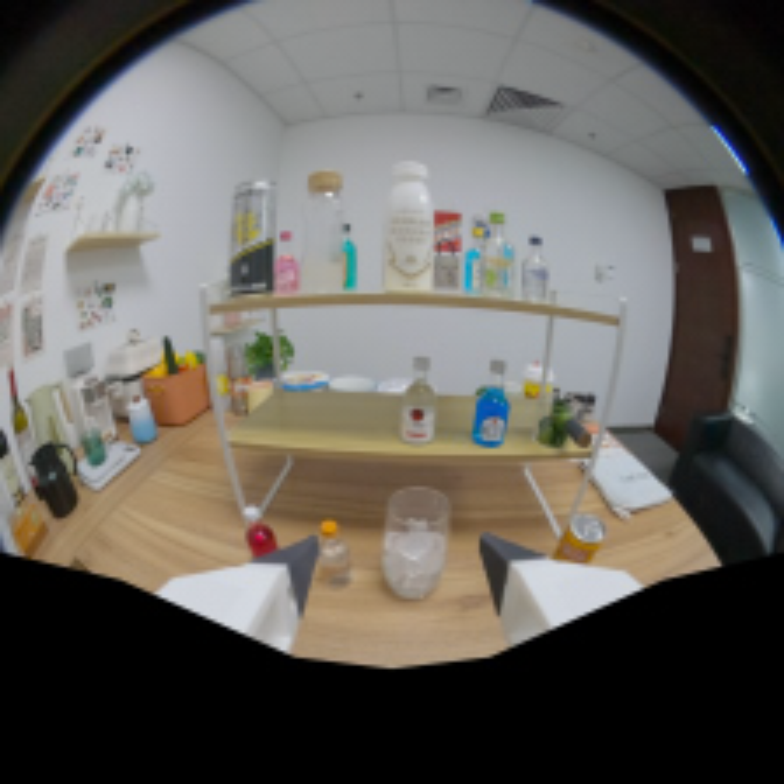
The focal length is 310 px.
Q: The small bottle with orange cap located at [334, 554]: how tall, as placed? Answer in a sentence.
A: I'd say 9.7 cm.
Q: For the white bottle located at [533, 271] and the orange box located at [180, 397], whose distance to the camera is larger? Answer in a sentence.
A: That's the orange box.
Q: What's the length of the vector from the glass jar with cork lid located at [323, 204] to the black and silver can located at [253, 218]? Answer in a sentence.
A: The distance is about 8.0 cm.
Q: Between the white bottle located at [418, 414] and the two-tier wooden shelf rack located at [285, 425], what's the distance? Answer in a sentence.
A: My estimate is 18.3 cm.
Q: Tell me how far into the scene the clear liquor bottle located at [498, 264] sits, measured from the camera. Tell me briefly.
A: Approximately 27.7 cm.
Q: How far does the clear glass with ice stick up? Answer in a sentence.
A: It's 13.4 cm tall.
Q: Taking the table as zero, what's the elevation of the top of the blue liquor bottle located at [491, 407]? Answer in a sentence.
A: It reaches 25.4 cm.
